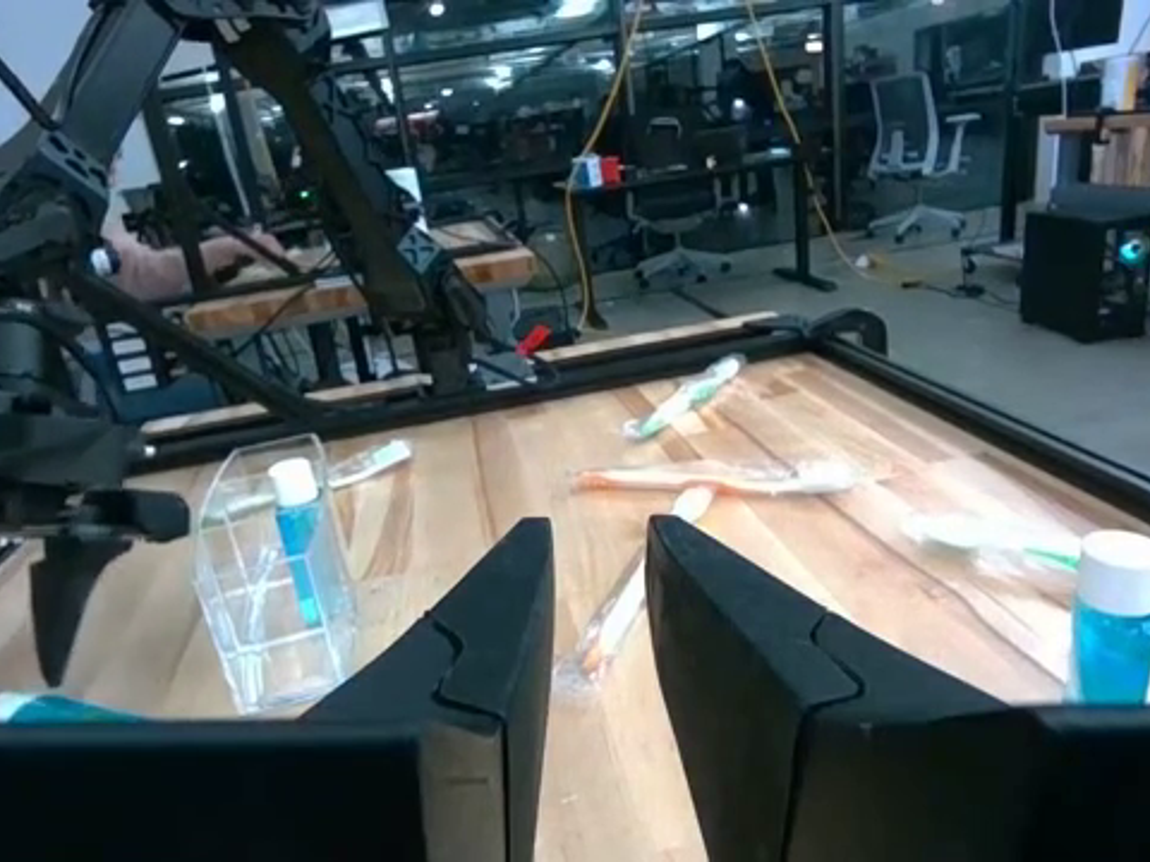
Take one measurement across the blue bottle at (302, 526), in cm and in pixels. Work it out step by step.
Real span ≈ 9.3 cm
Edges: (291, 458), (319, 623)
Span in the image = √((319 - 291)² + (623 - 458)²) = 167 px
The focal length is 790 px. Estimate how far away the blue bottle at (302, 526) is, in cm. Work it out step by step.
Depth = focal length · real span / span in the image = 790 · 9.3 / 167 = 44.0 cm
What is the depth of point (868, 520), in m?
0.467
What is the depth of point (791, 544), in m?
0.456
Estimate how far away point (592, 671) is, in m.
0.373
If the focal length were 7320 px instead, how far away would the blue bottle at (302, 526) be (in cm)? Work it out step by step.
Depth = focal length · real span / span in the image = 7320 · 9.3 / 167 = 407.6 cm
